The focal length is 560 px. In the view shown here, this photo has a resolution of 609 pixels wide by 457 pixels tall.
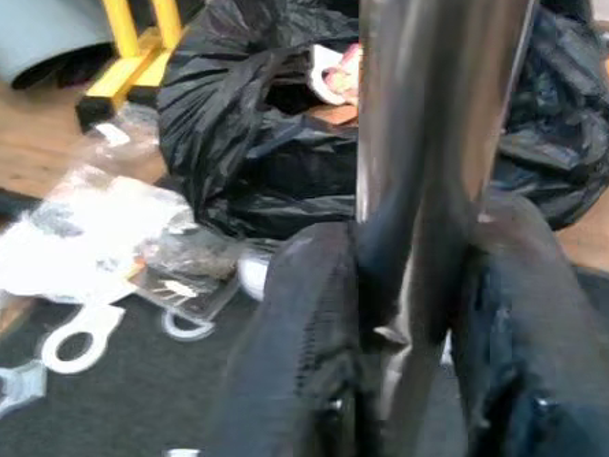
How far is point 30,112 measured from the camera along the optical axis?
41.29 inches

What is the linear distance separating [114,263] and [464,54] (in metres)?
0.70

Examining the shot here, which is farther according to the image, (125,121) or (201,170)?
(125,121)

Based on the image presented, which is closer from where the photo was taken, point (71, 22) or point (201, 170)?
point (201, 170)

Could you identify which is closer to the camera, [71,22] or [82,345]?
[82,345]

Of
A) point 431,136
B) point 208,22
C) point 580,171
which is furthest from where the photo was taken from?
point 208,22

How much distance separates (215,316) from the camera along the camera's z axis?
0.67 meters

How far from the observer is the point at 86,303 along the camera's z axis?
688 millimetres

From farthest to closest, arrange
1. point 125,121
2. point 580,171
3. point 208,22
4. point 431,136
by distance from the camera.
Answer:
point 125,121 > point 208,22 > point 580,171 > point 431,136

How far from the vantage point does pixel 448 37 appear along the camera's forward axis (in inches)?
2.62

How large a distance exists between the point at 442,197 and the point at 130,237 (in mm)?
714

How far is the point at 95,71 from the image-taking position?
112.5 cm

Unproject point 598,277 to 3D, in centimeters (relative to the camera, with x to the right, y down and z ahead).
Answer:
(37.2, 6.2, 68.4)

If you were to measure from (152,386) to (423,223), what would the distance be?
0.60 metres

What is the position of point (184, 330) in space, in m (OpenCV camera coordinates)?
(-0.138, 0.117, 0.661)

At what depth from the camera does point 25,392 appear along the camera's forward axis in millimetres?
615

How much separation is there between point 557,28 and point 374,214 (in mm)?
651

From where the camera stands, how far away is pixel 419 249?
0.247 feet

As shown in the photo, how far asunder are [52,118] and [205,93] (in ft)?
1.75

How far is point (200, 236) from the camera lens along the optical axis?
2.320 ft

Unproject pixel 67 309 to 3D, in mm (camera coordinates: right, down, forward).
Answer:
(-284, 97, 692)

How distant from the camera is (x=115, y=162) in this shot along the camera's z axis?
2.912 feet
